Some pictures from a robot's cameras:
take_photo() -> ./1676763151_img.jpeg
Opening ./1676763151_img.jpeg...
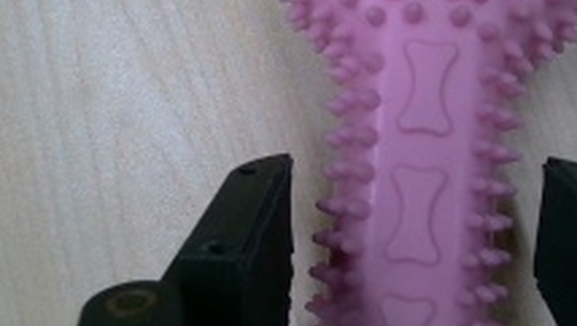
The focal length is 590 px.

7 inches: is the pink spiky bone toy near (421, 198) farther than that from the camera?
No.
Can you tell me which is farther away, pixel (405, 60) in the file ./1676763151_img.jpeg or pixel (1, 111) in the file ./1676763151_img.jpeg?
pixel (1, 111) in the file ./1676763151_img.jpeg
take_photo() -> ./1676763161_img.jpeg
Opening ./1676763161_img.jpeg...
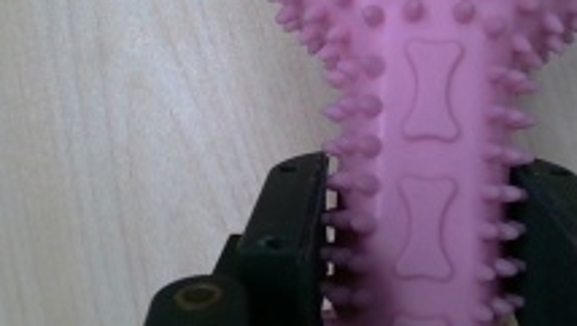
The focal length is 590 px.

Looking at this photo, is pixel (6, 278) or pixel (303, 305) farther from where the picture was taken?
pixel (6, 278)
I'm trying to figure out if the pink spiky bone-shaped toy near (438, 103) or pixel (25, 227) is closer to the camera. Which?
pink spiky bone-shaped toy near (438, 103)
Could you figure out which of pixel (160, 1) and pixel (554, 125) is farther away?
pixel (160, 1)
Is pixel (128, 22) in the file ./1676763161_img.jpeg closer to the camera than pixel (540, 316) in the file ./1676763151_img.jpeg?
No.
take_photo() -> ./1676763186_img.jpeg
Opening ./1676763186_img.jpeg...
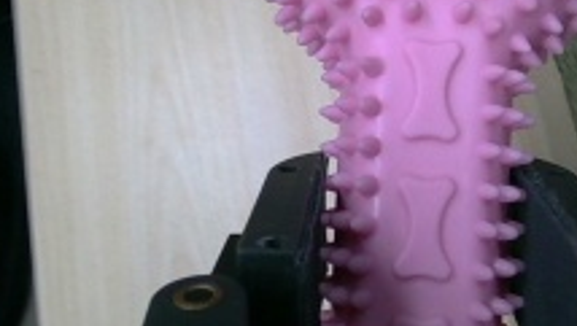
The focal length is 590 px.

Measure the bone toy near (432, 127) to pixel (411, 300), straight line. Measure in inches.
0.9
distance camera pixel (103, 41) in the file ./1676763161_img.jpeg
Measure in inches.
5.6
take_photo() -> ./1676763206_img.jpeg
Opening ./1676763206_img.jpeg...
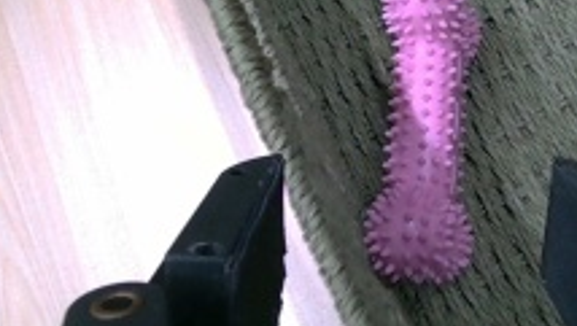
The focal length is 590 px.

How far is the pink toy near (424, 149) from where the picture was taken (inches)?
8.1
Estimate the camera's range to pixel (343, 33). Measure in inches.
10.8
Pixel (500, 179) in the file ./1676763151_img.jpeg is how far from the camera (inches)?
3.2
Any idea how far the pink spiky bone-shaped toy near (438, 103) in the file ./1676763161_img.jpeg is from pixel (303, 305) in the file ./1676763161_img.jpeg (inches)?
1.2
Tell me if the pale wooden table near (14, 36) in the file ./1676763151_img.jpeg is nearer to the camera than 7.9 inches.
Yes.
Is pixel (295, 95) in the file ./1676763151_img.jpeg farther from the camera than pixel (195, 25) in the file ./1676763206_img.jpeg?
No.
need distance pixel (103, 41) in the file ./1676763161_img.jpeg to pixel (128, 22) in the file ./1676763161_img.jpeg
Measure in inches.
0.3
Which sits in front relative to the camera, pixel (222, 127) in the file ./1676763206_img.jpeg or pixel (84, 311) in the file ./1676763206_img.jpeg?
pixel (84, 311) in the file ./1676763206_img.jpeg
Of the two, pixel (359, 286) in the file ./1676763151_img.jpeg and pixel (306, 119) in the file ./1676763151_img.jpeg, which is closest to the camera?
pixel (359, 286) in the file ./1676763151_img.jpeg
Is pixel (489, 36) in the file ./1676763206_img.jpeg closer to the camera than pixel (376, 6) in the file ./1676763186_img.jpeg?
No.
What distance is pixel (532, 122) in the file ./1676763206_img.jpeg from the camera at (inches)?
9.3
